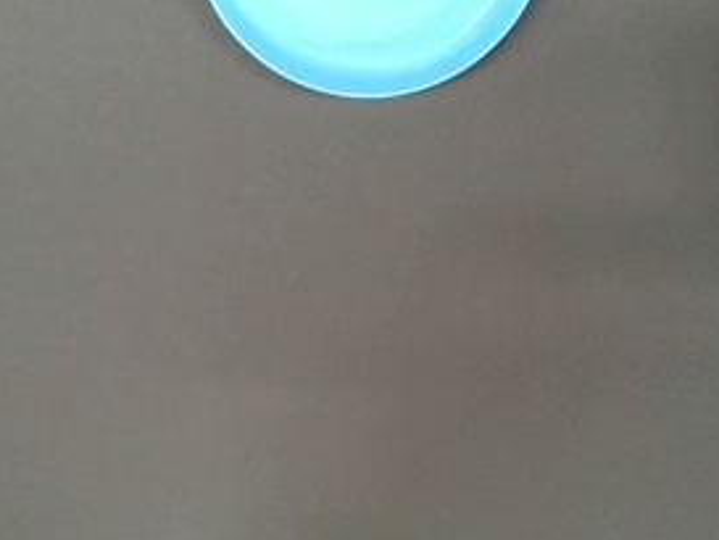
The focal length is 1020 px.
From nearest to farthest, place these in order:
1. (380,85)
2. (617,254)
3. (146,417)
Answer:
(380,85) < (617,254) < (146,417)

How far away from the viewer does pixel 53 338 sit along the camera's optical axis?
2.022 ft

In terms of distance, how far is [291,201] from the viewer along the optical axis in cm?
58.3

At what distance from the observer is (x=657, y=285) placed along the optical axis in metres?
0.59

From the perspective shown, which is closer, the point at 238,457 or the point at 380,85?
the point at 380,85

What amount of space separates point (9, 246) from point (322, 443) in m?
0.22

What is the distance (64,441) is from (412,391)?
219mm

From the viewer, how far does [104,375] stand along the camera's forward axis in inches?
24.52

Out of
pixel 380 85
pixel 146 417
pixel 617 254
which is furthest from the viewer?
pixel 146 417

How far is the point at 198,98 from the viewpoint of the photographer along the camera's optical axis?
1.855 feet

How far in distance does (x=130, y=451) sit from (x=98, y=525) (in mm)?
59

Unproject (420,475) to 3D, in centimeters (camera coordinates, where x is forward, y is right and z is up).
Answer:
(63.6, 3.7, -12.6)

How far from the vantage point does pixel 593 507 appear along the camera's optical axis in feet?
2.09

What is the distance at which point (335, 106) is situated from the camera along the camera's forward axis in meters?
0.56

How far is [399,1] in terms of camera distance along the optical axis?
0.54 metres

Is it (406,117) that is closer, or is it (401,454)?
(406,117)

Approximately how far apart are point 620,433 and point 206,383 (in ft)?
0.82

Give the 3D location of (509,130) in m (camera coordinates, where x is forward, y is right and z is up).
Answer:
(0.564, 0.083, 0.078)

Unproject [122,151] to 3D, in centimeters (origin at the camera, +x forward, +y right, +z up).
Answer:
(57.7, -13.5, 6.8)

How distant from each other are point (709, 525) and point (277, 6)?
407 millimetres

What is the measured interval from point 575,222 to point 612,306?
0.183 feet

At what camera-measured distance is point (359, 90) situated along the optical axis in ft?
1.79

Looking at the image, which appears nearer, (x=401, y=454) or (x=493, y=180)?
(x=493, y=180)
